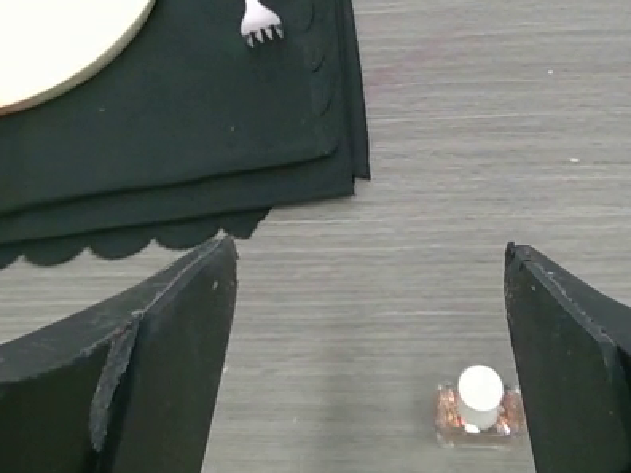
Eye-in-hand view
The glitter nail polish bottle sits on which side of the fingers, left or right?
Right.
